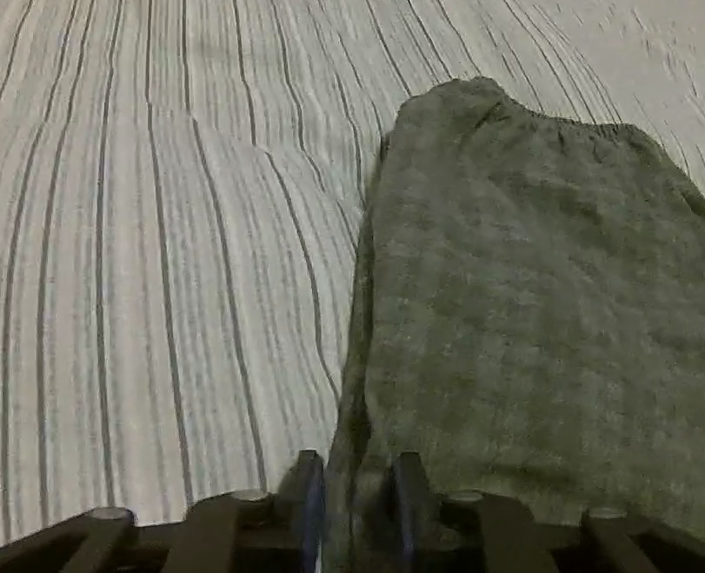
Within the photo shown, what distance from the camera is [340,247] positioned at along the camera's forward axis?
22.2cm

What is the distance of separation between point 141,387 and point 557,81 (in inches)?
14.01

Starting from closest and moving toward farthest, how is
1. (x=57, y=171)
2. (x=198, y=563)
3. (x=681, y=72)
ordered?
(x=198, y=563) → (x=57, y=171) → (x=681, y=72)

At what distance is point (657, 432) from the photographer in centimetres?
19.7

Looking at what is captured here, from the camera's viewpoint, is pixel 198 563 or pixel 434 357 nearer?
pixel 198 563

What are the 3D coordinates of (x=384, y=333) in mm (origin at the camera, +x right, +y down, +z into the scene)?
(9, 13, 183)

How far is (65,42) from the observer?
11.06 inches

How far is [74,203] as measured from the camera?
0.624ft

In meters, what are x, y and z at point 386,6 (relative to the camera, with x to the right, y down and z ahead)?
(0.022, -0.185, 0.402)

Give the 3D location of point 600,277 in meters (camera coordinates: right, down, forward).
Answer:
(0.102, -0.004, 0.255)

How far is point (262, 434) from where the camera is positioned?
0.516 feet

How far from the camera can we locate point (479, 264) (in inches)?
8.50

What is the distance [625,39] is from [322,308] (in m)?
0.48

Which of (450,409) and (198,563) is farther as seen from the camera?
(450,409)

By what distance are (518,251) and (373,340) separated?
7.8 cm

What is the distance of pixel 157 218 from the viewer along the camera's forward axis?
0.638 feet

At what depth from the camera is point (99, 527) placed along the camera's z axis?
0.09 meters

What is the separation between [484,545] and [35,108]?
0.811 ft

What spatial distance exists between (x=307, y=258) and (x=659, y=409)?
132 millimetres

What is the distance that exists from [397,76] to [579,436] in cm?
23.7

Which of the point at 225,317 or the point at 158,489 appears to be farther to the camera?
the point at 225,317

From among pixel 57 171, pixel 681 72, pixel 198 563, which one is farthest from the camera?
pixel 681 72

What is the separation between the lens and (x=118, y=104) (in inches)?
10.26
